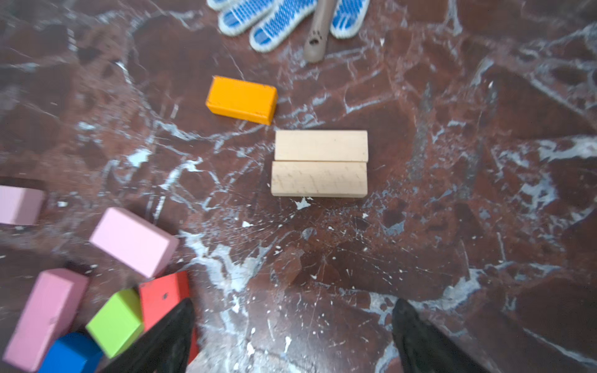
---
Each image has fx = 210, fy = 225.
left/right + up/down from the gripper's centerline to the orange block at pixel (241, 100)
2 inches to the left and 3 inches up, roughly.

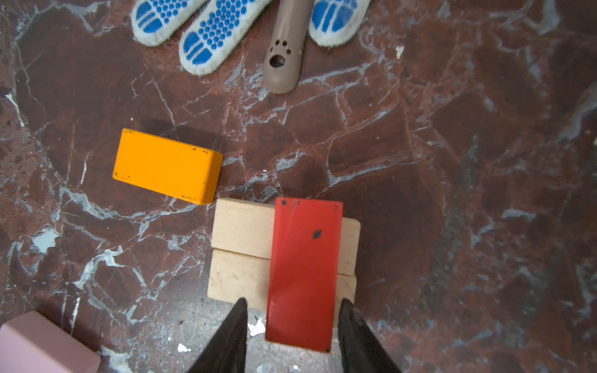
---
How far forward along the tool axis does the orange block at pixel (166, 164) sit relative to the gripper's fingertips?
2 inches ahead.

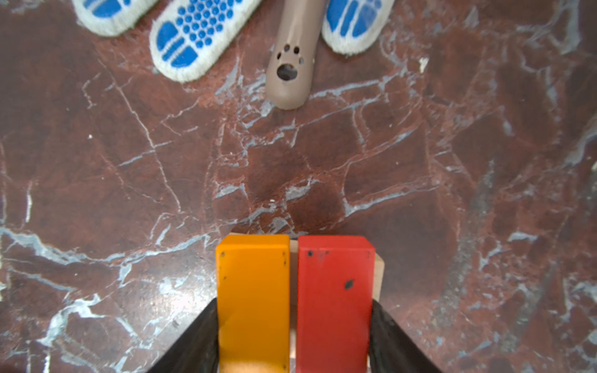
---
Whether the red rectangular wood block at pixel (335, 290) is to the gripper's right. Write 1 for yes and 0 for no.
1

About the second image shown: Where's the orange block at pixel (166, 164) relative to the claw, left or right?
Left!

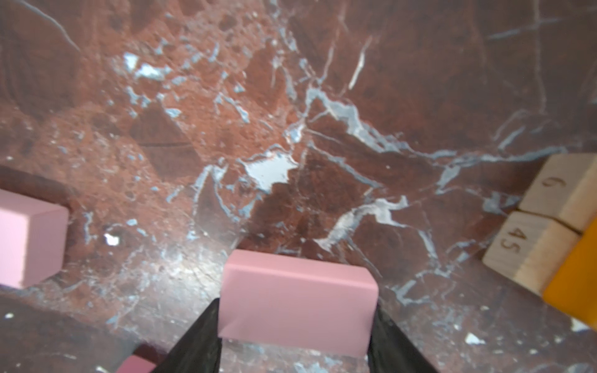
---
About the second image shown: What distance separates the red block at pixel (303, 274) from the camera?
4 inches or so.

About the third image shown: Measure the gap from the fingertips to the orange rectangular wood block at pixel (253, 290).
1 inch from the fingertips.

